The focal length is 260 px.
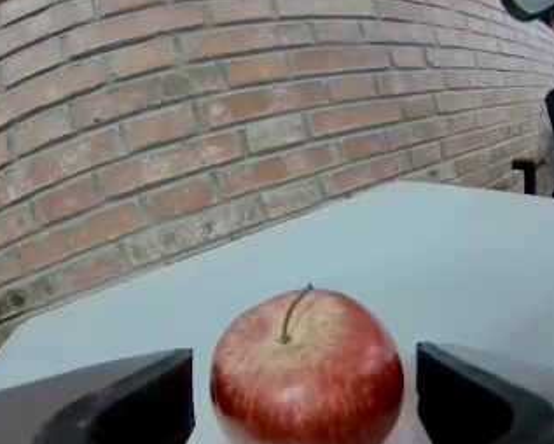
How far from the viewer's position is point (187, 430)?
8.8 cm

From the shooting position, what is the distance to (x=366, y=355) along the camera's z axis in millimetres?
79

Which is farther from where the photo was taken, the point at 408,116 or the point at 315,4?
the point at 408,116

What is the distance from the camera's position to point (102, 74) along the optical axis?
1.133ft

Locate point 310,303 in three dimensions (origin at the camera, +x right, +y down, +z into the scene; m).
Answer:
(0.012, 0.031, 0.098)

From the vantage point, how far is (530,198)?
270 mm

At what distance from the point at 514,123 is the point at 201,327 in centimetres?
108.8

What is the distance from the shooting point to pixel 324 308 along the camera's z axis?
95 mm

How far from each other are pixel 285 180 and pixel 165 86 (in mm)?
249

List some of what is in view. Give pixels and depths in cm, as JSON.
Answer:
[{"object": "brick wall", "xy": [193, 119], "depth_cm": 40.1}, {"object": "red apple", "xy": [308, 385], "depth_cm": 7.1}]

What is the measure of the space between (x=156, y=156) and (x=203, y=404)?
13.86 inches

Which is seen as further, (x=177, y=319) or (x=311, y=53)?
(x=311, y=53)

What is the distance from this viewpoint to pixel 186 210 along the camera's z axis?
421 mm

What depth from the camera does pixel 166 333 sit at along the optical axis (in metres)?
0.248

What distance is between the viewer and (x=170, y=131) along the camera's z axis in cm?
39.4

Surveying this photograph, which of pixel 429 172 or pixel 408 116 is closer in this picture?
pixel 408 116

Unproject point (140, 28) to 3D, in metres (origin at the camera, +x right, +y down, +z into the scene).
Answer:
(-0.221, -0.299, 0.348)

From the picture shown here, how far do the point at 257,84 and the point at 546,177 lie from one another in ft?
4.196
